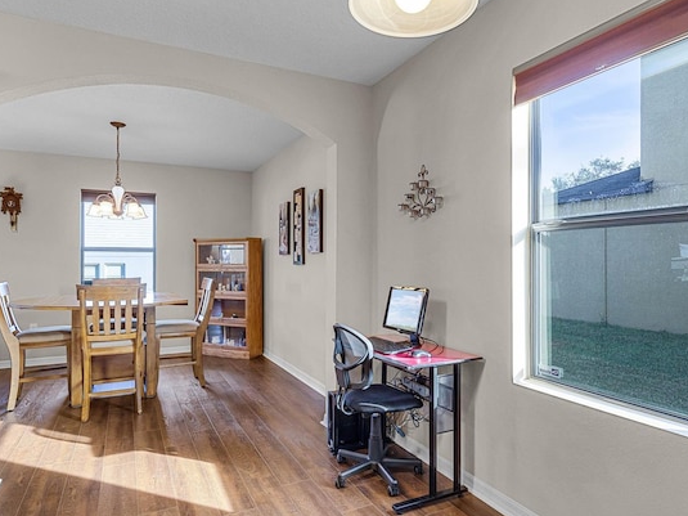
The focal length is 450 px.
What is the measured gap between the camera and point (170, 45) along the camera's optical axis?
2.86 m

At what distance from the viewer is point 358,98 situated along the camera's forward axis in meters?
3.49

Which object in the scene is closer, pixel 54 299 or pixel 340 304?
pixel 340 304

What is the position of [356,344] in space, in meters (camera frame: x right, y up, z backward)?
(0.07, -0.44, -2.33)

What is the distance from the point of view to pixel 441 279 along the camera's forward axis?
275cm

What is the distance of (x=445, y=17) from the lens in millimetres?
1387

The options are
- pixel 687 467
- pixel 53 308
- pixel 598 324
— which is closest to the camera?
pixel 687 467

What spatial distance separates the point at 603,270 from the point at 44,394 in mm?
4766

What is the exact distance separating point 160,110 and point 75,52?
1424 millimetres

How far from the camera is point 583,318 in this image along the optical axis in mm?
2019

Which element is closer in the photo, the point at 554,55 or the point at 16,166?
the point at 554,55

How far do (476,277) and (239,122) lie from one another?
298 centimetres

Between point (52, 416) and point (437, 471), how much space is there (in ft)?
10.2

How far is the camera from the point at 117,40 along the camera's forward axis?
8.97 ft

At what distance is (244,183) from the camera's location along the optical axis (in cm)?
670

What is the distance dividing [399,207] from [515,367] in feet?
4.44

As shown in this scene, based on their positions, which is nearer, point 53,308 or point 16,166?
point 53,308

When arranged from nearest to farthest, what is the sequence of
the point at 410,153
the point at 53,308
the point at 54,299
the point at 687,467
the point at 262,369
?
the point at 687,467, the point at 410,153, the point at 53,308, the point at 54,299, the point at 262,369

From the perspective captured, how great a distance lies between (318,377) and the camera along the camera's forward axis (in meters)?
4.50

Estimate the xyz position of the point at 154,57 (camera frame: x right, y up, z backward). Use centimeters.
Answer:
(-116, 124, -283)

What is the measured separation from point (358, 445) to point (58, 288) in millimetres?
4543

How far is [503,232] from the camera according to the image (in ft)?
7.50

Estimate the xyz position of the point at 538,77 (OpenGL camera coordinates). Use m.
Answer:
(0.91, 0.84, -2.10)
